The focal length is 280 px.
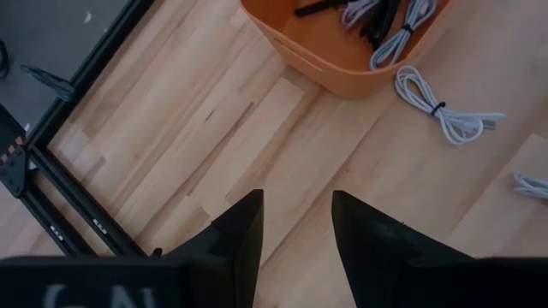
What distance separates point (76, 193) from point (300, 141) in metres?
0.341

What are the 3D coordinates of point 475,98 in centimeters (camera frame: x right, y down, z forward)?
(23.5, -6.8, 32.3)

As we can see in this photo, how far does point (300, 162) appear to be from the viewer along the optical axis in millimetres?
358

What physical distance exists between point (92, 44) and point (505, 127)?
59.6cm

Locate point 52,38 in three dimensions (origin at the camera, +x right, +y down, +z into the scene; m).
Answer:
(-0.380, -0.201, 0.466)

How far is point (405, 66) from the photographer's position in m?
0.342

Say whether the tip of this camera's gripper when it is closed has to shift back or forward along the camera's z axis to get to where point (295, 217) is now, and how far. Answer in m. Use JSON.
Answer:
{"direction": "forward", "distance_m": 0.241}

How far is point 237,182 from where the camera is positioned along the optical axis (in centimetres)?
37.3

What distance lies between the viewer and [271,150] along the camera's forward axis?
36.8cm

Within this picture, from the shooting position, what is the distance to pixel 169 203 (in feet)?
1.280

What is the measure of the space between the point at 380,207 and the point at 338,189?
53 millimetres

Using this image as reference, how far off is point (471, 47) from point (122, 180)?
50.1 cm

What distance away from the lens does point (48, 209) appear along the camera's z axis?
1.376ft

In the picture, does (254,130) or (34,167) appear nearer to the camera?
(254,130)

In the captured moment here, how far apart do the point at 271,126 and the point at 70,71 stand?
352 millimetres

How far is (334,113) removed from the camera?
14.03 inches

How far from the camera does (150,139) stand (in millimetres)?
409

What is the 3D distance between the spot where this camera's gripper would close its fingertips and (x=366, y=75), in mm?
170

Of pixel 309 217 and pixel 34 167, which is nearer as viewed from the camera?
pixel 309 217

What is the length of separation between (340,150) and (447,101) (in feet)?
0.454

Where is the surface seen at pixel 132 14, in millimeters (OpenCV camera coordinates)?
(-227, -225, 435)

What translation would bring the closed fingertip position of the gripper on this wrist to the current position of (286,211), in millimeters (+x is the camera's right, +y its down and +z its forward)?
(3, 51, 245)

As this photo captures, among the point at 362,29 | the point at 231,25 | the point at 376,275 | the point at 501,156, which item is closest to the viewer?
the point at 376,275

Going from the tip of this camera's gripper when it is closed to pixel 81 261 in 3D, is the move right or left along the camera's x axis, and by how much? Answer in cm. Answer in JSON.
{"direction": "left", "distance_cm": 3.5}

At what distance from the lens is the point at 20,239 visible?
43.4 cm

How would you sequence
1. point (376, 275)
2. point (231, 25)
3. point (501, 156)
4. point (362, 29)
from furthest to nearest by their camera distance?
point (231, 25) > point (362, 29) > point (501, 156) > point (376, 275)
